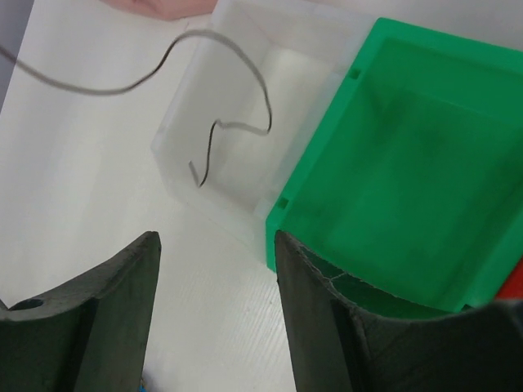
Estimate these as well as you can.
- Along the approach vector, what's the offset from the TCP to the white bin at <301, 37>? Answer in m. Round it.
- About 0.19 m
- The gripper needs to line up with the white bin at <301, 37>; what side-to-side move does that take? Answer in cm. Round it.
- Right 6 cm
